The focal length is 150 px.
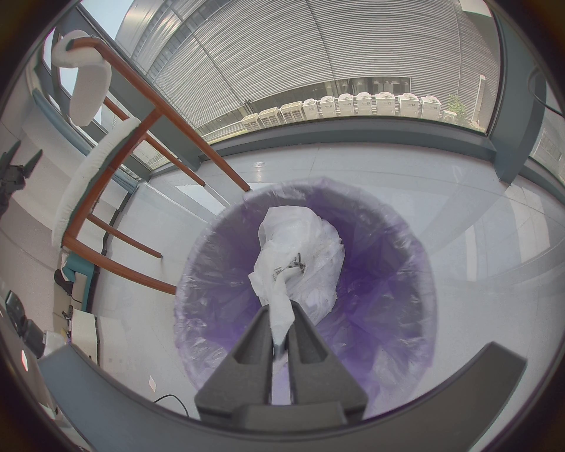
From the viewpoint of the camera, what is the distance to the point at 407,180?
1.035 feet

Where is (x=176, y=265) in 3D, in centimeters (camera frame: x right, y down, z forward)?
(-43.4, 16.2, 54.6)

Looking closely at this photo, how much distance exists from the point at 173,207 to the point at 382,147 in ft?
3.40

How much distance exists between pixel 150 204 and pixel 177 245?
0.85m

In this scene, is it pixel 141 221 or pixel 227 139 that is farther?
pixel 141 221

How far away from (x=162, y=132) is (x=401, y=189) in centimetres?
107.9

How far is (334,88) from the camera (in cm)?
37.3

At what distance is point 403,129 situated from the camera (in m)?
0.33

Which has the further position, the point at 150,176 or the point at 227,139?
the point at 150,176

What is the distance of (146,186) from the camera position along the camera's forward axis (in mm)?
1494

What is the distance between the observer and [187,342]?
112 mm

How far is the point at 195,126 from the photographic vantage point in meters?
0.71

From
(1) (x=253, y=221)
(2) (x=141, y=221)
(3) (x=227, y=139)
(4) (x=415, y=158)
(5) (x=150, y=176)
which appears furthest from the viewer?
(5) (x=150, y=176)

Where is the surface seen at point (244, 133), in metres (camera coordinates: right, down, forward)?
(-0.185, -0.468, 0.689)

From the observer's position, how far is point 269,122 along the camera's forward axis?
591 mm

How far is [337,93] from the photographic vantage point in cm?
38.3

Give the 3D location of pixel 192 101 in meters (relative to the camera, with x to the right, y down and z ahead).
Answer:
(-0.440, -0.616, 0.558)

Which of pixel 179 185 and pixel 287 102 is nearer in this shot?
pixel 287 102

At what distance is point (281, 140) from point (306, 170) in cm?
20.1

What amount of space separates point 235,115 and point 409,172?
724mm

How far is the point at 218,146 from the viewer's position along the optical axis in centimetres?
76.2

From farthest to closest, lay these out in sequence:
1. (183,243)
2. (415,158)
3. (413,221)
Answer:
(183,243) → (415,158) → (413,221)

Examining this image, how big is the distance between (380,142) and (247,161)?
0.53 metres
